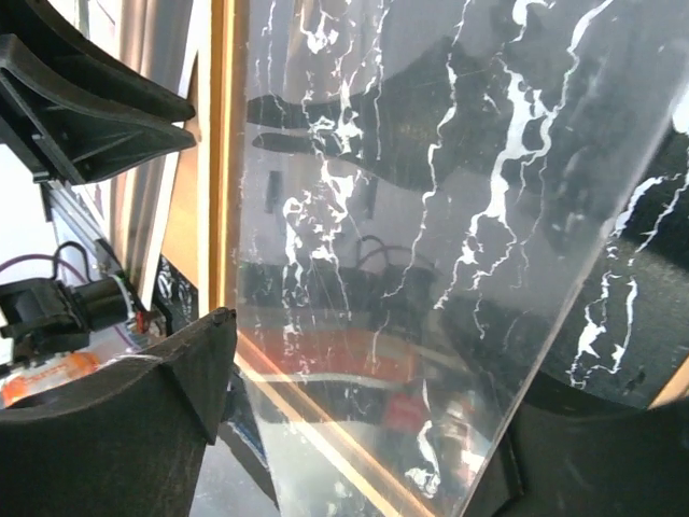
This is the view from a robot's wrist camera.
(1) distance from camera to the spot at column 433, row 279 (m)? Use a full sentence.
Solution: The camera sees the spot at column 433, row 279 at a depth of 0.251 metres.
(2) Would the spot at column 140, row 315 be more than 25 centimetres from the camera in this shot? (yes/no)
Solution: yes
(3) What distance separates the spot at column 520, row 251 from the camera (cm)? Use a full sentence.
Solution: The spot at column 520, row 251 sits 21.0 centimetres from the camera.
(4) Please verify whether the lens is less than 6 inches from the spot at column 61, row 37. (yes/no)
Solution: no
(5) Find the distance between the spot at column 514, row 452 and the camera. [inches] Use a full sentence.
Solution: The spot at column 514, row 452 has a depth from the camera of 2.9 inches.
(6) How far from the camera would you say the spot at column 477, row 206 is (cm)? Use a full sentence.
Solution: The z-distance from the camera to the spot at column 477, row 206 is 22.0 centimetres.
